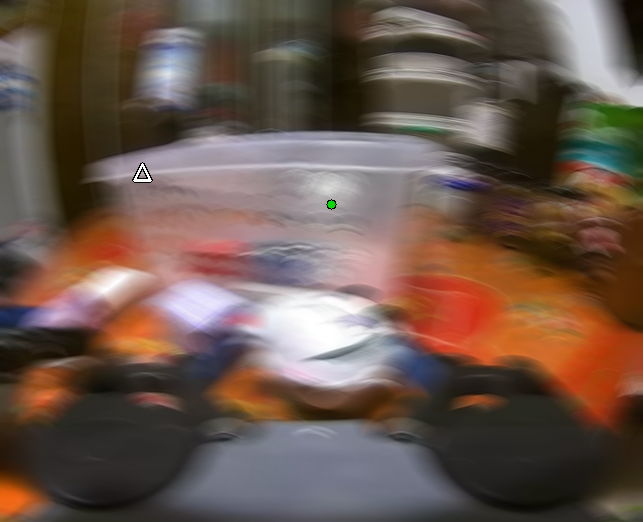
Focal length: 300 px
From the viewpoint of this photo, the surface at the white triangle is 178 mm away.
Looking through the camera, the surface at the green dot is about 172 mm away.
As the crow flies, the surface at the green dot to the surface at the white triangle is 137 mm.
